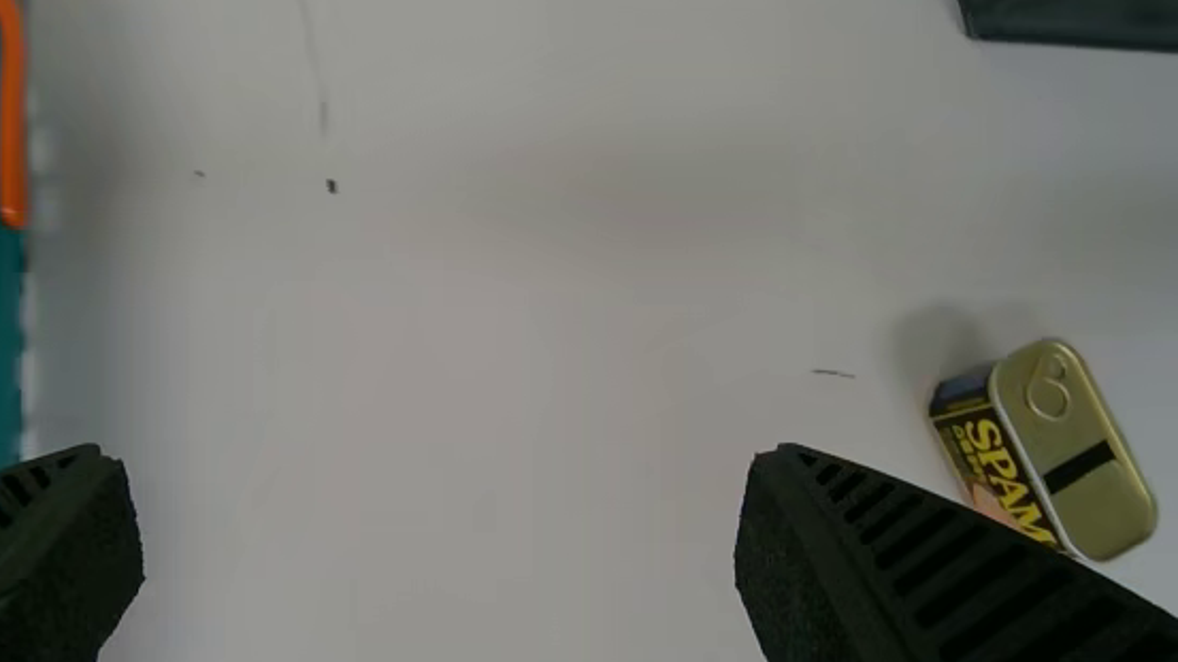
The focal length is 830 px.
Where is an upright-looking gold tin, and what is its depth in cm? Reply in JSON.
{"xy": [1034, 441], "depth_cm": 36.2}
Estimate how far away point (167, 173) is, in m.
0.37
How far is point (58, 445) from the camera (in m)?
0.34
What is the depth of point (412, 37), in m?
0.40
